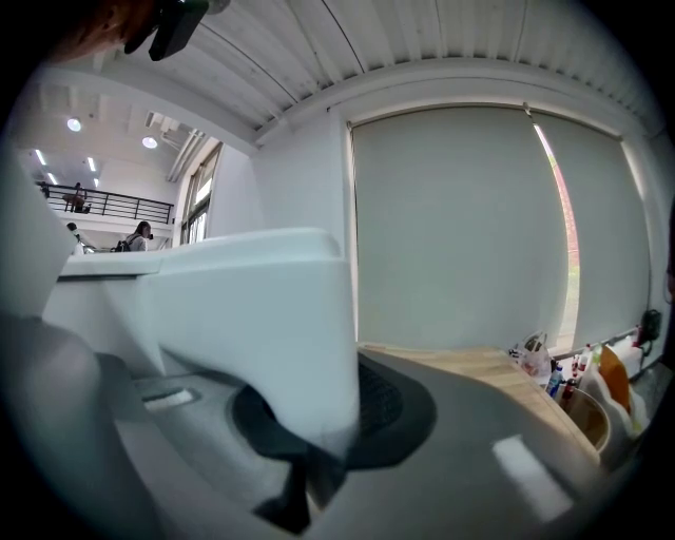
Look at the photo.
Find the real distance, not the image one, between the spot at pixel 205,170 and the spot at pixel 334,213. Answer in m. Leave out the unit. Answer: 5.594
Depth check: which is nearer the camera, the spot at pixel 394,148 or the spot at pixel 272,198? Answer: spot at pixel 394,148
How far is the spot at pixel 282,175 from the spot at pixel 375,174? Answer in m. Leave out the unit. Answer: 0.874
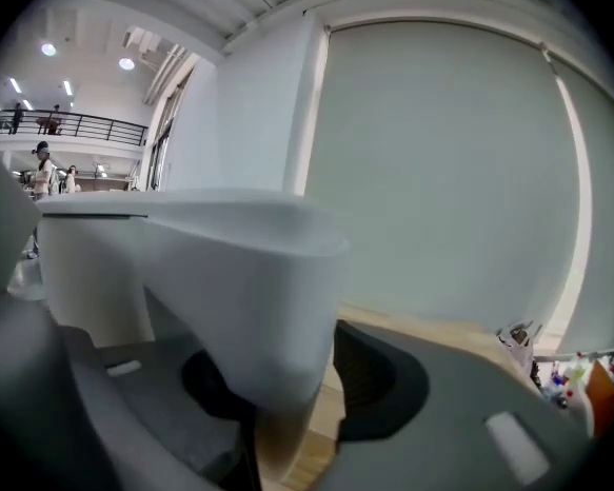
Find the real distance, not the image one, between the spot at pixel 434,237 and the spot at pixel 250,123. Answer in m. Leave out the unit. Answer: 1.164
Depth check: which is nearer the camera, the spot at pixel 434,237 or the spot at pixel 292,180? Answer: spot at pixel 434,237
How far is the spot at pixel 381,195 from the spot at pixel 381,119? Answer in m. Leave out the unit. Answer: 0.395
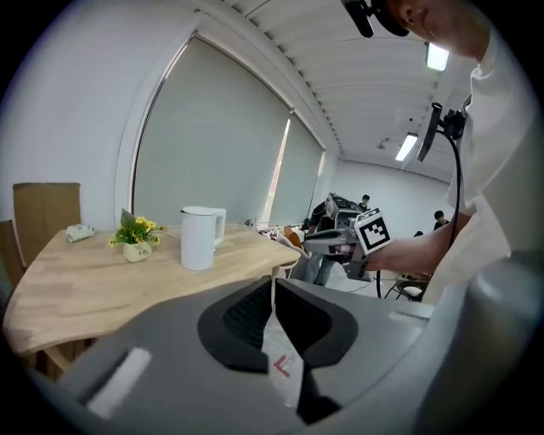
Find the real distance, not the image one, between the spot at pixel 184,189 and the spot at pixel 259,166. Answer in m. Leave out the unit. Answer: 0.988
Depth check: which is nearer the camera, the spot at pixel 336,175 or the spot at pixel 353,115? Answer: spot at pixel 353,115
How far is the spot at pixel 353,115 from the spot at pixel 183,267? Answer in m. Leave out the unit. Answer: 3.191
